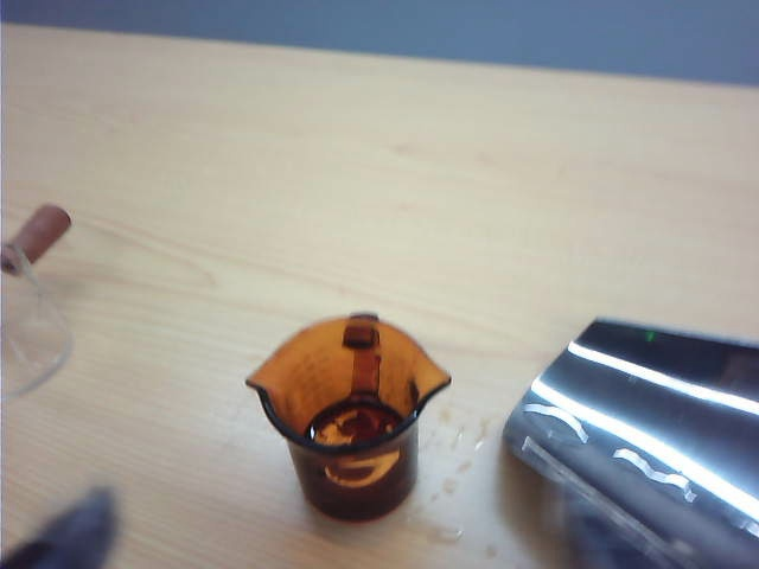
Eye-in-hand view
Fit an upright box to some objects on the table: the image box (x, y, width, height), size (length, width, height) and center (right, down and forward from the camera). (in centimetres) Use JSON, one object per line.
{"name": "amber glass measuring cup", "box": [247, 314, 204, 205], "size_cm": [5.7, 5.7, 6.2], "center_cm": [-0.9, 5.5, 20.7]}

